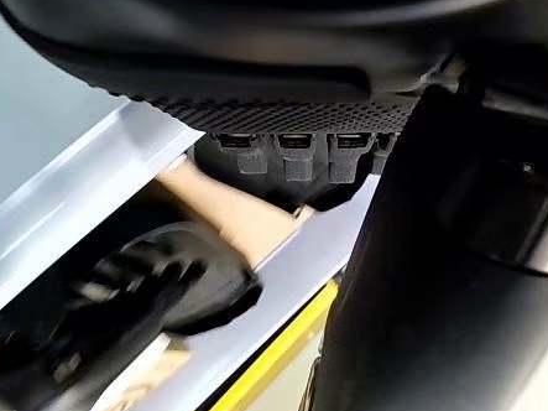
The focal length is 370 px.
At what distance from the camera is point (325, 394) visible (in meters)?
0.077

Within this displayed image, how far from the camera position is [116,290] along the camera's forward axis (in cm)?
30.6

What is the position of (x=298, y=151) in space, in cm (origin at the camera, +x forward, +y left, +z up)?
(12.7, -0.9, 1.8)

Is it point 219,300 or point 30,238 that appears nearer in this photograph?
point 30,238

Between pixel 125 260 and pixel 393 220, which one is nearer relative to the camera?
pixel 393 220

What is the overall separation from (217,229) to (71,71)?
1.041 ft

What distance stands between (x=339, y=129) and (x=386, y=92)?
0.030 metres

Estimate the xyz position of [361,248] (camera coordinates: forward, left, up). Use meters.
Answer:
(0.067, -0.016, -0.008)

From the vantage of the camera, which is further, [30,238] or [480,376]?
[30,238]

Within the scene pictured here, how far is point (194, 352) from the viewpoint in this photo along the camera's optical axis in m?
0.523

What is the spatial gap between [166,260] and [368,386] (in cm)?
27.8

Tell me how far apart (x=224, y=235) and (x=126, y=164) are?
0.204 meters

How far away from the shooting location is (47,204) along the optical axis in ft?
0.638

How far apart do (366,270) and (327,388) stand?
30mm

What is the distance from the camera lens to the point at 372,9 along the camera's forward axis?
0.146ft

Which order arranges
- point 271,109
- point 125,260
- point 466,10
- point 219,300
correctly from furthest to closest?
point 219,300 → point 125,260 → point 271,109 → point 466,10

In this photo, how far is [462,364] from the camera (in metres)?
0.056

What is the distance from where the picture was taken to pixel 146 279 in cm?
31.8

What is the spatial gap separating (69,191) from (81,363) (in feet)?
0.468

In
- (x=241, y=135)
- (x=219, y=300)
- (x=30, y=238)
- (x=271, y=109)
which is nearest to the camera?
(x=271, y=109)

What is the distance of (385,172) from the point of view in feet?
0.202

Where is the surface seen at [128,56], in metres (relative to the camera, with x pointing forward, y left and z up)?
(0.060, 0.022, 0.022)

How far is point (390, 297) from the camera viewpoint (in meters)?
0.059
